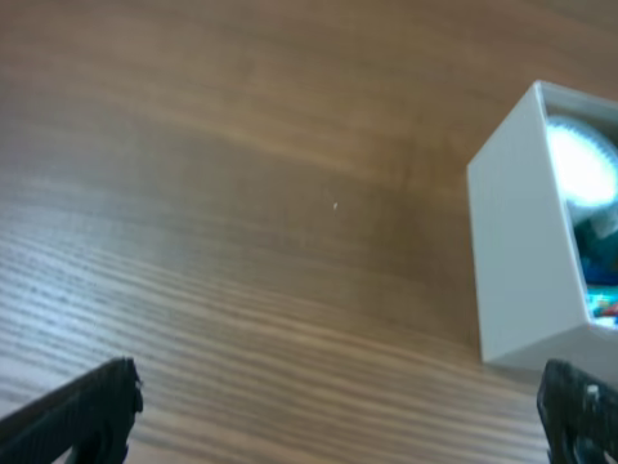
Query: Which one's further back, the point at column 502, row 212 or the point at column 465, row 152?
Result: the point at column 465, row 152
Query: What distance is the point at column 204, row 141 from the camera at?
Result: 34.2 centimeters
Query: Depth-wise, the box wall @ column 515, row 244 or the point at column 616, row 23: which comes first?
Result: the box wall @ column 515, row 244
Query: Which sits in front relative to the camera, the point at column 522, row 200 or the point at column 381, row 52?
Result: the point at column 522, row 200
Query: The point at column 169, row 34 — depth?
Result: 39.4 centimeters
